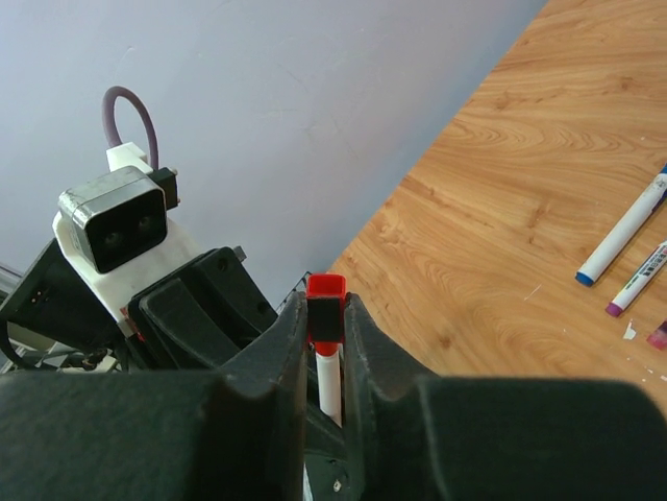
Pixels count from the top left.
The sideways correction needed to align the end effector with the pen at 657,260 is 25.9 cm to the right.
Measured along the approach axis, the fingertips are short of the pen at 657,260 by 11.2 cm.
